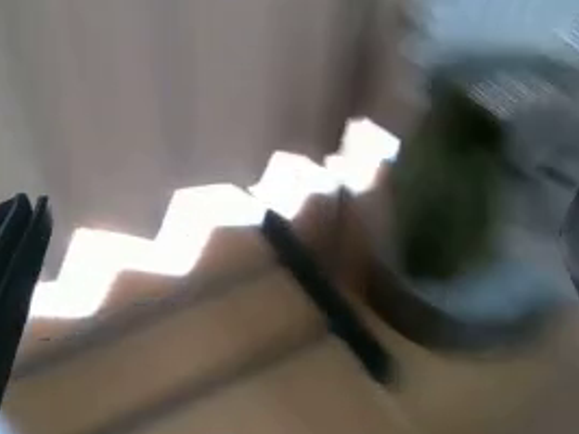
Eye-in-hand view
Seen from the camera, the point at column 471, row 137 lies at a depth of 73.1 centimetres.
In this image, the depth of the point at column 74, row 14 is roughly 86.7 centimetres.
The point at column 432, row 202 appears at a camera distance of 75.2 centimetres.
